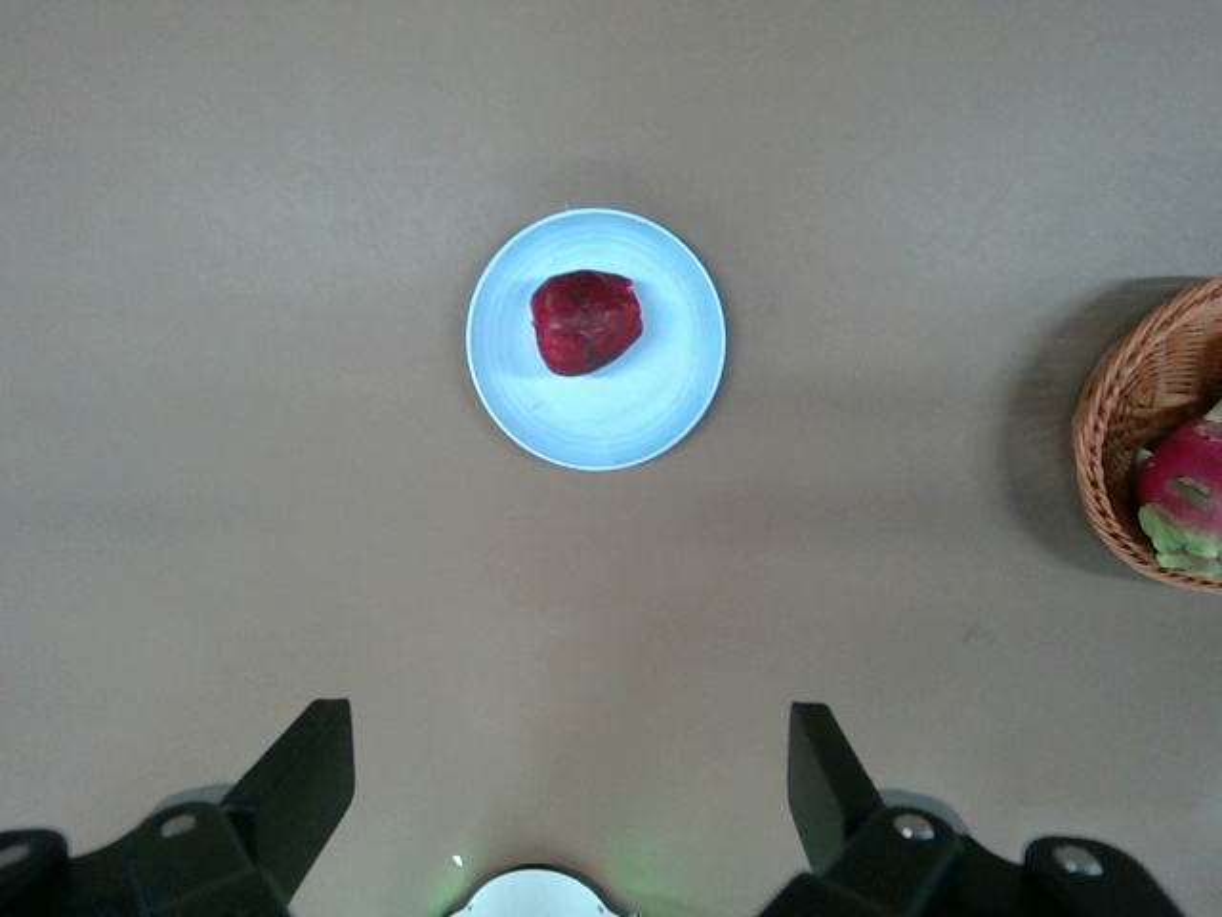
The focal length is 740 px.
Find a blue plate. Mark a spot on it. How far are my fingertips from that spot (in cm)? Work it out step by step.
Where the fingertips would meet: at (570, 746), depth ~ 16.4 cm
Blue plate: at (613, 419), depth ~ 60.0 cm
Ahead = object depth - fingertip depth = 60.0 - 16.4 = 43.6 cm
Right of the fingertips ~ 0.8 cm
Down from the fingertips ~ -10.1 cm
Distance = sqrt(ahead**2 + right**2 + down**2) = sqrt(43.6**2 + 0.8**2 + (-10.1)**2) = 44.8 cm
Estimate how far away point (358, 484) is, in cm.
62.2
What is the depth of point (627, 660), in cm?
65.6
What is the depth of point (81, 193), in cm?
57.2
